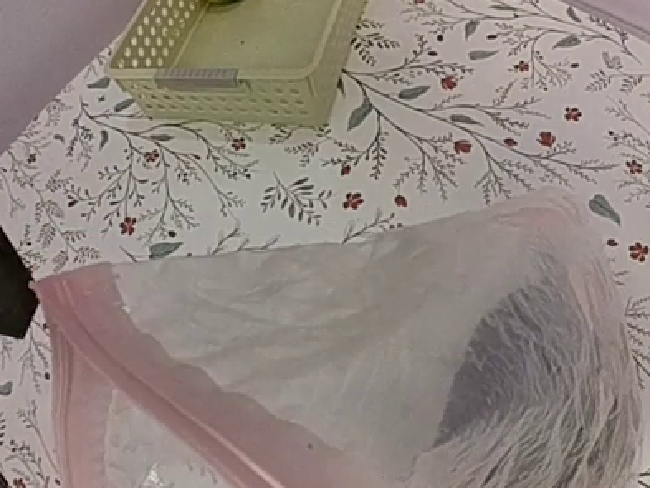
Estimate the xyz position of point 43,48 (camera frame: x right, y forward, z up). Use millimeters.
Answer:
(-348, 609, 239)

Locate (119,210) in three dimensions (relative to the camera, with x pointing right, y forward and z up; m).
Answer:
(-0.193, 0.507, 0.032)

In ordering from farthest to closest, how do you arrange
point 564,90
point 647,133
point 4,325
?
1. point 564,90
2. point 647,133
3. point 4,325

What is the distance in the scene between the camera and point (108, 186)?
1.719ft

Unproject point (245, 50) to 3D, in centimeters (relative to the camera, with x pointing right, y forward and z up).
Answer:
(-8.5, 56.3, 20.1)

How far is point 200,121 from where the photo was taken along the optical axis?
0.53m

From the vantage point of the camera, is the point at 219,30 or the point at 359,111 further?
the point at 219,30

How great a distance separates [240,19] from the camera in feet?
1.93

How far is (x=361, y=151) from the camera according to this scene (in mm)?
483

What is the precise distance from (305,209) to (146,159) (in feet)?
0.58

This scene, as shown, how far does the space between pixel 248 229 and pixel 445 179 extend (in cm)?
16.8

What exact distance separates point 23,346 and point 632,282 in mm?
522

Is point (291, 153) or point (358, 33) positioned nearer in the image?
point (291, 153)

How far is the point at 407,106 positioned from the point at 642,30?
0.892 feet

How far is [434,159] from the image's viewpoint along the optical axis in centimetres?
46.6

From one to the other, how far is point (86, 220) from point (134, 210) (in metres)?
0.05

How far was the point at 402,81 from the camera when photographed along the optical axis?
0.51 m

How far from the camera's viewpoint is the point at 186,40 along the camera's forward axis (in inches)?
23.06

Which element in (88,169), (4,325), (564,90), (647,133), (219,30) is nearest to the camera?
(4,325)

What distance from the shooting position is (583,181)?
43.1 centimetres

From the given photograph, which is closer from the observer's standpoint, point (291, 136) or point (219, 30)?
point (291, 136)

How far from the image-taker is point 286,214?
18.40 inches

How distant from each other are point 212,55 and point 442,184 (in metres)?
0.29
